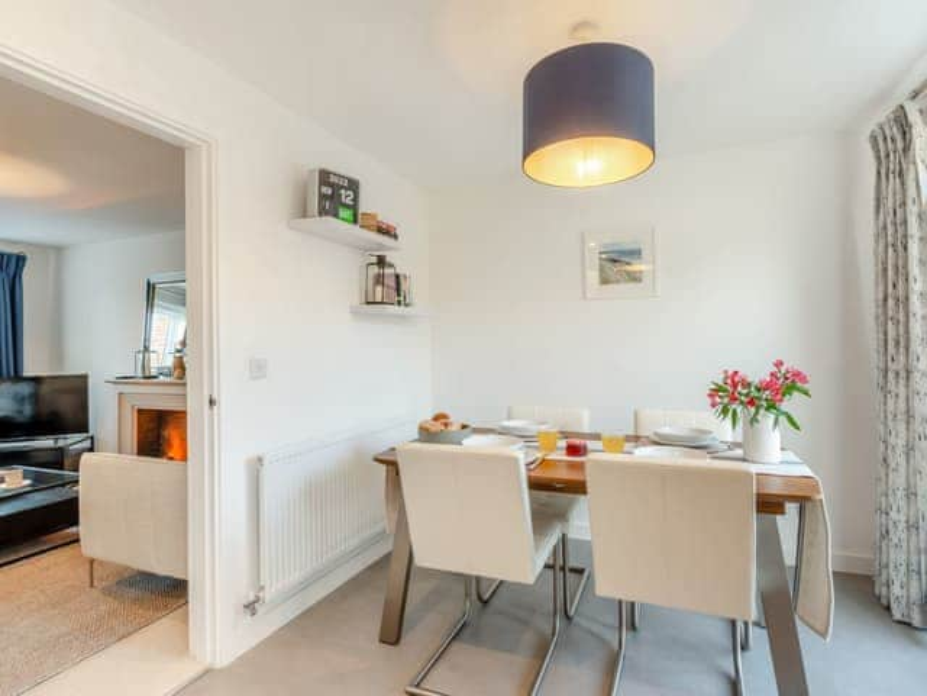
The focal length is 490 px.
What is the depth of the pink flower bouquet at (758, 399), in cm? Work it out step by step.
Endpoints: (706, 395), (810, 395)
Physical size ≈ 39.7 cm
Size in pixels = 810 − 706 = 104 px
Depth = focal length × physical size ÷ size in pixels = 490 × 39.7 ÷ 104 = 187.0 cm
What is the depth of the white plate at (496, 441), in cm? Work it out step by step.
Endpoints: (463, 440), (523, 443)
Physical size ≈ 28.1 cm
Size in pixels = √((523 − 463)² + (443 − 440)²) = 60 px
Depth = focal length × physical size ÷ size in pixels = 490 × 28.1 ÷ 60 = 229.5 cm
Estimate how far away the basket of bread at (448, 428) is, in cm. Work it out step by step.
Endpoints: (417, 426), (471, 430)
Physical size ≈ 23.8 cm
Size in pixels = √((471 − 417)² + (430 − 426)²) = 54 px
Depth = focal length × physical size ÷ size in pixels = 490 × 23.8 ÷ 54 = 216.0 cm
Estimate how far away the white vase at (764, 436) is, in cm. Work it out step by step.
Endpoints: (764, 415), (764, 464)
Physical size ≈ 18.5 cm
Size in pixels = 464 − 415 = 49 px
Depth = focal length × physical size ÷ size in pixels = 490 × 18.5 ÷ 49 = 185.0 cm
